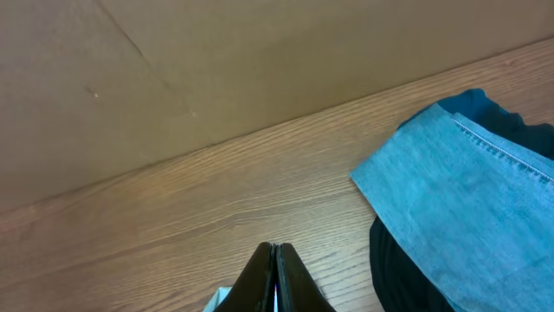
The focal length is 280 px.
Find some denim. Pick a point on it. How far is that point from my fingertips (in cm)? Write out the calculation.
Where the fingertips would meet: at (273, 257), depth: about 9.5 cm
Denim: at (456, 187), depth: about 38.2 cm
Ahead = object depth - fingertip depth = 38.2 - 9.5 = 28.7 cm
Right of the fingertips: about 25.0 cm
Down from the fingertips: about 1.0 cm
Distance = sqrt(ahead^2 + right^2 + down^2) = sqrt(28.7^2 + 25.0^2 + 1.0^2) = 38.1 cm
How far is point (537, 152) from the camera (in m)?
0.390
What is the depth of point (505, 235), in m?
0.342
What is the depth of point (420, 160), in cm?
41.3
